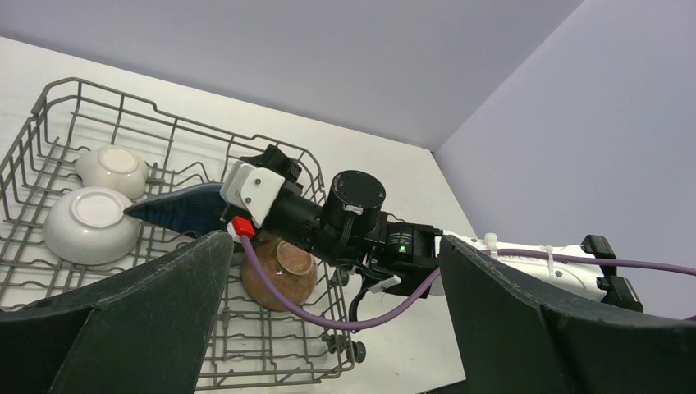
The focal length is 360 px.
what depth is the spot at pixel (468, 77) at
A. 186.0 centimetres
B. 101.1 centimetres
B
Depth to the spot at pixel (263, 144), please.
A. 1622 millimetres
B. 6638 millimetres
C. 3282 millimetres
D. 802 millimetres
D
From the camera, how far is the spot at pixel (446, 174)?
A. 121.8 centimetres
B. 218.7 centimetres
A
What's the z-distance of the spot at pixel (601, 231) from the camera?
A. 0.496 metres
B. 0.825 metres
B
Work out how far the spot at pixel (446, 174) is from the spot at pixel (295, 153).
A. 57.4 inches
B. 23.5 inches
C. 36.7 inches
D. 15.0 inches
B
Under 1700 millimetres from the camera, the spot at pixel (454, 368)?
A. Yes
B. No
A
